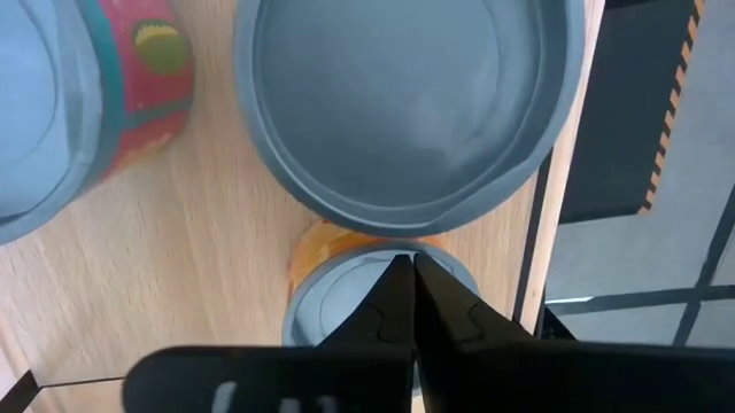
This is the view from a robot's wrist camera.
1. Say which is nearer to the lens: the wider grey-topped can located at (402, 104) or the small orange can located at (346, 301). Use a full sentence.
Of the wider grey-topped can located at (402, 104) and the small orange can located at (346, 301), the camera is closer to the wider grey-topped can.
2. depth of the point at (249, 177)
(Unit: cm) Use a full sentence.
Measured from the camera, the point at (249, 177) is 12.7 cm away.
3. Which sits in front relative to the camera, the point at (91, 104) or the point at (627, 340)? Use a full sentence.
Between the point at (627, 340) and the point at (91, 104), the nearer to the camera turns out to be the point at (91, 104).
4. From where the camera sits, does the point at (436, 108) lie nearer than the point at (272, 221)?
yep
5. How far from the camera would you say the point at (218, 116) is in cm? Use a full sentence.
From the viewpoint of this photo, the point at (218, 116) is 11.8 cm away.
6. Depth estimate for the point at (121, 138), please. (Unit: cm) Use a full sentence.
Along the camera's viewing axis, the point at (121, 138) is 7.2 cm out.
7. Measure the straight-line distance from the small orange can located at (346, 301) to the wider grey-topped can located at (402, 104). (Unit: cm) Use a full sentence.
A straight line from the small orange can located at (346, 301) to the wider grey-topped can located at (402, 104) would be 6.4 cm long.
